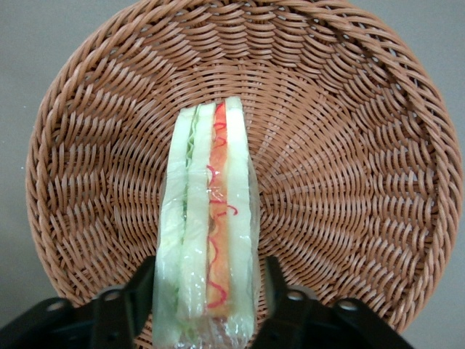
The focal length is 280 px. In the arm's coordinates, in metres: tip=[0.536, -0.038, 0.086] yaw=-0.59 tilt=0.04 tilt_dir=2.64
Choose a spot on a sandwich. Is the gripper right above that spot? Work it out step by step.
Sandwich: pixel (211, 233)
Spot straight below the gripper: (213, 268)
Error right in the image ≈ 0.001 m
Error up in the image ≈ 0.027 m
Image right, in the arm's axes = (cos(yaw), sin(yaw)) = (cos(-0.59), sin(-0.59)) = (0.831, -0.556)
Image up, in the arm's axes = (-sin(yaw), cos(yaw)) = (0.556, 0.831)
Move = error right × image right + error up × image up = 0.001 × (0.831, -0.556) + 0.027 × (0.556, 0.831) = (0.016, 0.022) m
Goal = tip + move = (0.536, -0.038) + (0.016, 0.022) = (0.552, -0.016) m
Distance to move = √(0.016² + 0.022²) = 0.027 m
Lined up (within 0.02 m)? 0.027 ≥ 0.02, so no
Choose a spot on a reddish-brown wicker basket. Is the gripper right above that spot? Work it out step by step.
Reddish-brown wicker basket: pixel (349, 145)
Spot straight below the gripper: (213, 268)
Error right in the image ≈ 0.100 m
Error up in the image ≈ 0.066 m
Image right, in the arm's axes = (cos(yaw), sin(yaw)) = (cos(-0.59), sin(-0.59)) = (0.831, -0.556)
Image up, in the arm's axes = (-sin(yaw), cos(yaw)) = (0.556, 0.831)
Move = error right × image right + error up × image up = 0.100 × (0.831, -0.556) + 0.066 × (0.556, 0.831) = (0.120, -0.001) m
Goal = tip + move = (0.536, -0.038) + (0.120, -0.001) = (0.656, -0.039) m
Distance to move = √(0.120² + (-0.001)²) = 0.120 m
Lined up (within 0.02 m)? 0.120 ≥ 0.02, so no
